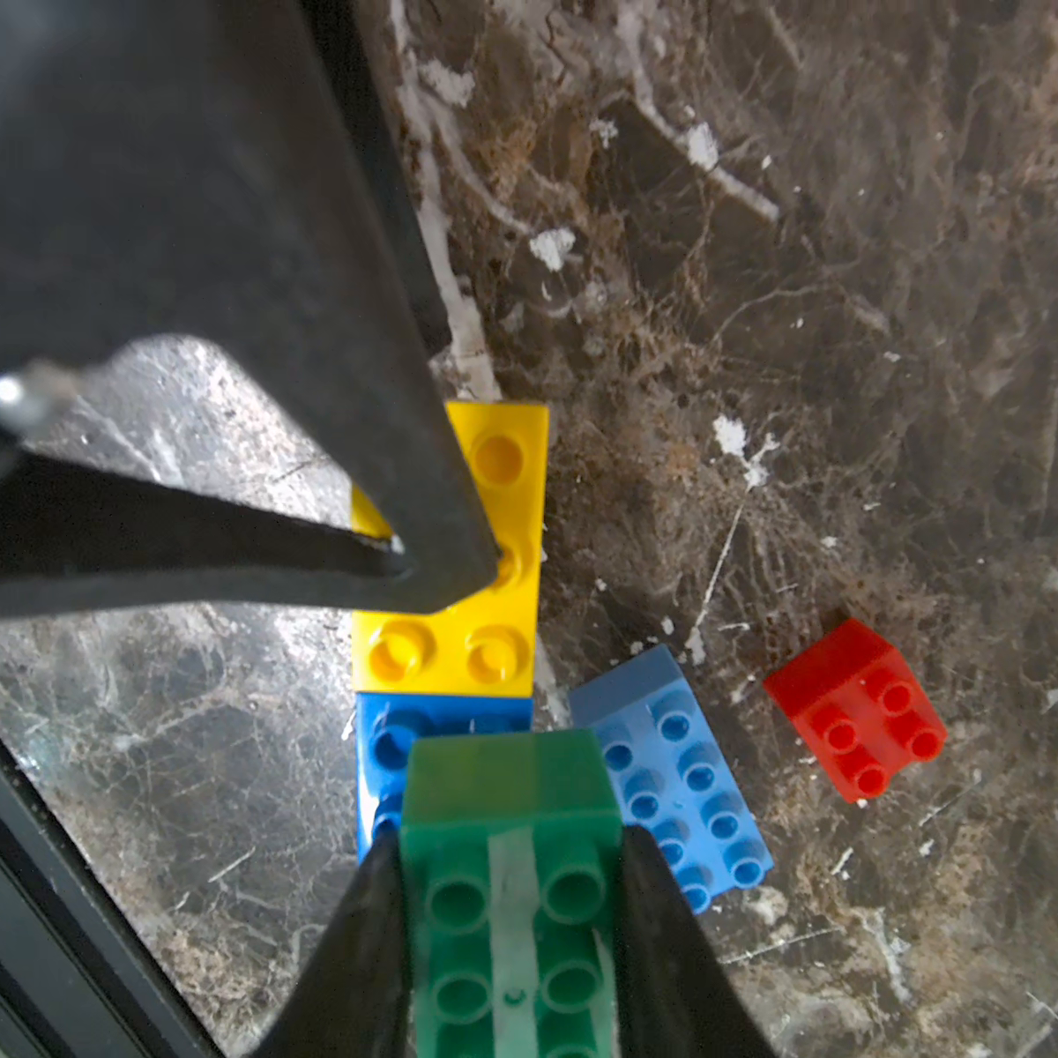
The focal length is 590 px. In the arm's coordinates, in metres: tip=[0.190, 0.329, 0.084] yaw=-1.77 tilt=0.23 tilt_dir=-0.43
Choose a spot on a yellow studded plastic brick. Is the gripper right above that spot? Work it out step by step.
Yellow studded plastic brick: pixel (458, 651)
Spot straight below the gripper: (515, 865)
Gap right in the picture ≈ -0.009 m
Gap up in the picture ≈ 0.029 m
Picture right, in the arm's axes = (cos(yaw), sin(yaw)) = (cos(-1.77), sin(-1.77)) = (-0.198, -0.980)
Picture up, in the arm's axes = (-sin(yaw), cos(yaw)) = (0.980, -0.198)
Move = gap right × picture right + gap up × picture up = -0.009 × (-0.198, -0.980) + 0.029 × (0.980, -0.198) = (0.030, 0.003) m
Goal = tip + move = (0.190, 0.329) + (0.030, 0.003) = (0.220, 0.332) m
Distance to move = √(0.030² + 0.003²) = 0.030 m
Lined up (within 0.02 m)? 0.030 ≥ 0.02, so no
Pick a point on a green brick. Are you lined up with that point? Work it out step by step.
Green brick: pixel (510, 809)
Spot straight below the gripper: (515, 865)
Gap right in the picture ≈ -0.001 m
Gap up in the picture ≈ 0.015 m
Picture right, in the arm's axes = (cos(yaw), sin(yaw)) = (cos(-1.77), sin(-1.77)) = (-0.198, -0.980)
Picture up, in the arm's axes = (-sin(yaw), cos(yaw)) = (0.980, -0.198)
Move = gap right × picture right + gap up × picture up = -0.001 × (-0.198, -0.980) + 0.015 × (0.980, -0.198) = (0.015, -0.002) m
Goal = tip + move = (0.190, 0.329) + (0.015, -0.002) = (0.205, 0.327) m
Distance to move = √(0.015² + (-0.002)²) = 0.015 m
Lined up (within 0.02 m)? 0.015 < 0.02, so yes
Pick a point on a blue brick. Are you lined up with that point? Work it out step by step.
Blue brick: pixel (675, 787)
Spot straight below the gripper: (515, 865)
Gap right in the picture ≈ 0.047 m
Gap up in the picture ≈ -0.028 m, ignoring height (the point only appears above the landing spot because of the viewpoint)
Picture right, in the arm's axes = (cos(yaw), sin(yaw)) = (cos(-1.77), sin(-1.77)) = (-0.198, -0.980)
Picture up, in the arm's axes = (-sin(yaw), cos(yaw)) = (0.980, -0.198)
Move = gap right × picture right + gap up × picture up = 0.047 × (-0.198, -0.980) + (-0.028) × (0.980, -0.198) = (-0.037, -0.041) m
Goal = tip + move = (0.190, 0.329) + (-0.037, -0.041) = (0.153, 0.288) m
Distance to move = √((-0.037)² + (-0.041)²) = 0.055 m
Lined up (within 0.02 m)? 0.055 ≥ 0.02, so no
